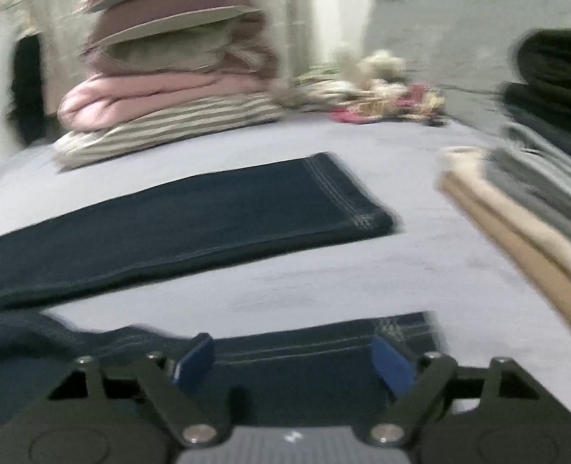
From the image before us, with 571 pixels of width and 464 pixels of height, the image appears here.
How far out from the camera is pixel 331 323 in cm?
20.7

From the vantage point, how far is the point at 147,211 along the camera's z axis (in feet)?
1.251

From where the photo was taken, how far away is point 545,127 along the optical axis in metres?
0.202

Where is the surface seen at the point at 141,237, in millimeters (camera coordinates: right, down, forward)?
(-158, 4, 325)

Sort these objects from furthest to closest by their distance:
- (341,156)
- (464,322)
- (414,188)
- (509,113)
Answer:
(341,156) → (414,188) → (509,113) → (464,322)

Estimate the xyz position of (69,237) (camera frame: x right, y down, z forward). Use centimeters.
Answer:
(-29.0, 0.0, 35.6)

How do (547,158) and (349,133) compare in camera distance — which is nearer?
(547,158)

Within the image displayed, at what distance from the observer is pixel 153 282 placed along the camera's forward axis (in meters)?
0.266

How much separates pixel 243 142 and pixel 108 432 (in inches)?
24.97

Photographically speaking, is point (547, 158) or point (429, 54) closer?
point (547, 158)

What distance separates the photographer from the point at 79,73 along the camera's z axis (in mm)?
1954

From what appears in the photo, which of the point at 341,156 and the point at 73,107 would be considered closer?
the point at 341,156

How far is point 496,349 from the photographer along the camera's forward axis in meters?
0.165

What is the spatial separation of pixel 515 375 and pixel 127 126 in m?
0.844

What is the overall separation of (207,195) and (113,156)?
0.514 metres

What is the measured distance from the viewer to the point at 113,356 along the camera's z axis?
0.170m

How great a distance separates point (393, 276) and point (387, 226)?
0.071 m

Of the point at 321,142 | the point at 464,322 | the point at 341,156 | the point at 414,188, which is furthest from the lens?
the point at 321,142

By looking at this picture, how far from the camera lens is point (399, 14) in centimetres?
96.9

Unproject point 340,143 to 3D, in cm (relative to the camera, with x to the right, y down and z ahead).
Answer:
(10.1, -16.5, 56.3)

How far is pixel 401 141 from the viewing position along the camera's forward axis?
1.798ft

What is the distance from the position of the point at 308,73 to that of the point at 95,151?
1.886m

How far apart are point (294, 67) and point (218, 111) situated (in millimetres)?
1751
